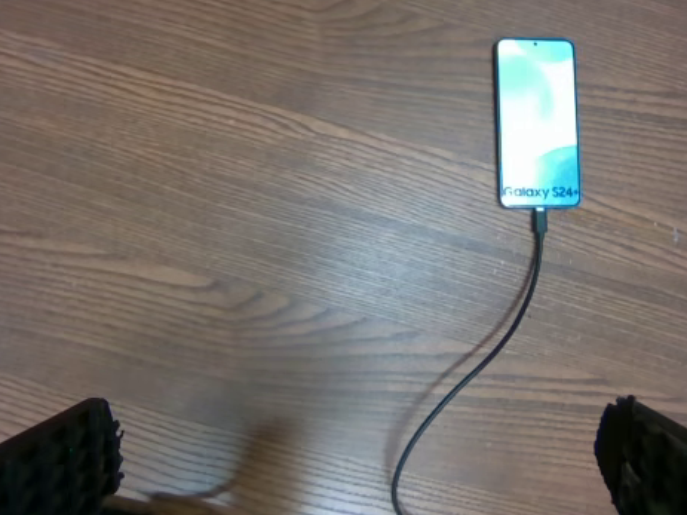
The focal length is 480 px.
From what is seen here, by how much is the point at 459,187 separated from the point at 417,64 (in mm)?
119

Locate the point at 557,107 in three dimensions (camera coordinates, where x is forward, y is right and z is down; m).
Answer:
(0.435, 0.195, -0.137)

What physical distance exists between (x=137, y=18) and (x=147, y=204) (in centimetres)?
16.7

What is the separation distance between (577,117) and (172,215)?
0.379m

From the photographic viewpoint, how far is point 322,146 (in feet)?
1.408

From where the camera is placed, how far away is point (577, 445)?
0.426m

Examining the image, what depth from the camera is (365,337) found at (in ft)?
1.380

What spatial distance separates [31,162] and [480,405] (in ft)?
1.450

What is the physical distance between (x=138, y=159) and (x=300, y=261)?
16.6cm

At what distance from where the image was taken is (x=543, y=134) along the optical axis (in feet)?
1.421

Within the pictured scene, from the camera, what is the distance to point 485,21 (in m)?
0.446

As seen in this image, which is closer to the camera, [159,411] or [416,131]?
[159,411]

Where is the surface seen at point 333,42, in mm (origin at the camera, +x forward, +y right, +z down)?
(436, -9, -195)

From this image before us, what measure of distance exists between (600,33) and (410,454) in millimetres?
430

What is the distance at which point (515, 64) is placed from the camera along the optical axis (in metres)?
0.435

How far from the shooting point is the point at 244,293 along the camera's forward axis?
0.417 meters

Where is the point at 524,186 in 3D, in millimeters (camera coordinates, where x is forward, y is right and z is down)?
(430, 163, -64)

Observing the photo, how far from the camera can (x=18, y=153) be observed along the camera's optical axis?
16.26 inches

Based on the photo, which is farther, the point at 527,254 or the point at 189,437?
the point at 527,254

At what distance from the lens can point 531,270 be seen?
1.422 ft
